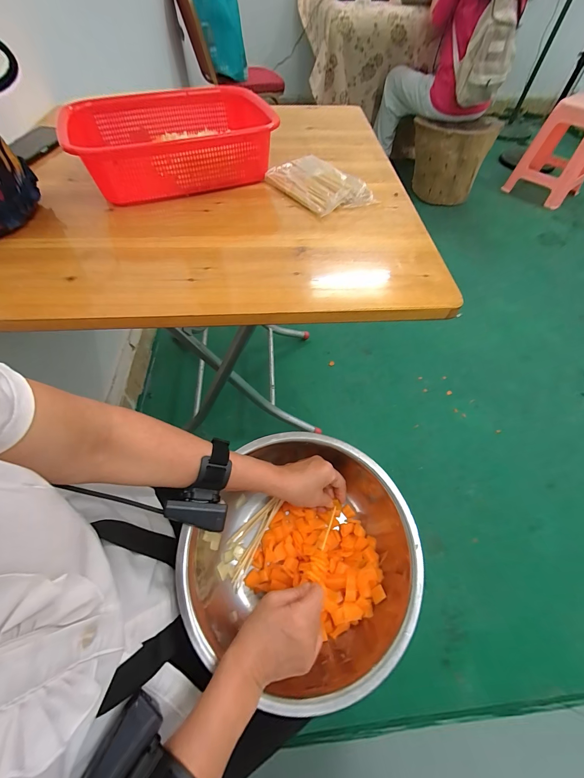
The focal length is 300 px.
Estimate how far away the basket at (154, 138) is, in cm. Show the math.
Edge pixels: (60, 146), (279, 121)
Real span ≈ 38.7 cm
Span in the image = √((279 - 60)² + (146 - 121)²) = 220 px
Distance = focal length × real span / span in the image = 300 × 38.7 / 220 = 52.8 cm
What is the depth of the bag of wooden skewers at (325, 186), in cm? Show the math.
Edge pixels: (265, 174), (373, 200)
Real span ≈ 18.8 cm
Span in the image = √((373 - 265)² + (200 - 174)²) = 111 px
Distance = focal length × real span / span in the image = 300 × 18.8 / 111 = 50.8 cm
